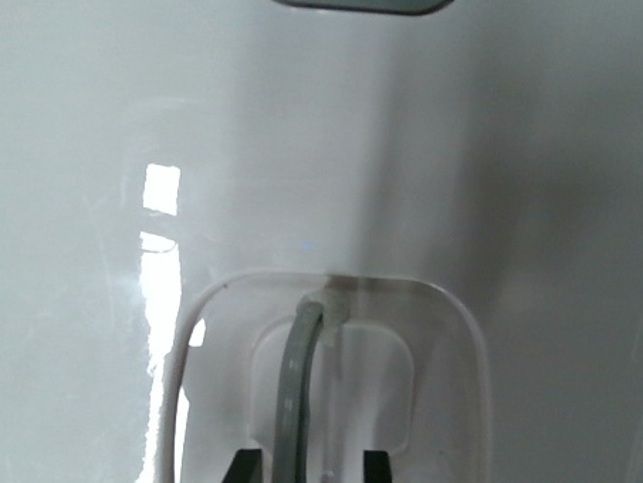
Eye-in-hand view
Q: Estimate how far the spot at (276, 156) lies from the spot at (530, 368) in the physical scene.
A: 12.3 cm.
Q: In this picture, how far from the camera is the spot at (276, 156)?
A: 19.7 cm.
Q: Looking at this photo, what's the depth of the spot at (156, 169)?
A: 19.7 cm.
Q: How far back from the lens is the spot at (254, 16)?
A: 19.3 cm.
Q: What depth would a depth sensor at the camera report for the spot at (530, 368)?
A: 20.2 cm.
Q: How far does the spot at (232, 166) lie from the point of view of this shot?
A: 19.7 cm.
